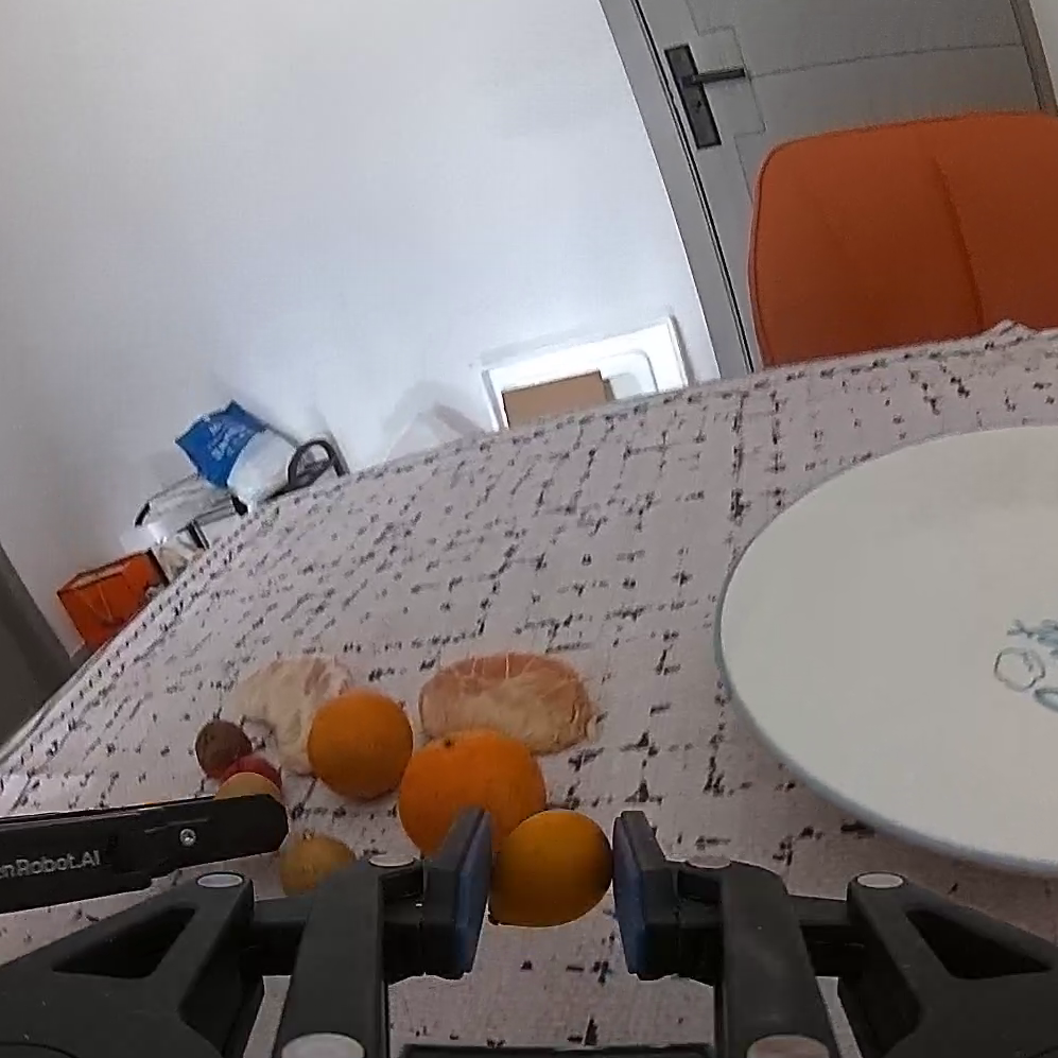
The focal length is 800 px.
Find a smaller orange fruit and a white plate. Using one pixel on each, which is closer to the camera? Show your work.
Smaller orange fruit: pixel (361, 733), depth ≈ 25.8 cm
White plate: pixel (1056, 652), depth ≈ 20.7 cm
Comparison: 20.7 < 25.8
Closer: white plate
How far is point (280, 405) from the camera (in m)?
1.961
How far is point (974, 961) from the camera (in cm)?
7.1
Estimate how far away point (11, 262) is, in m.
1.795
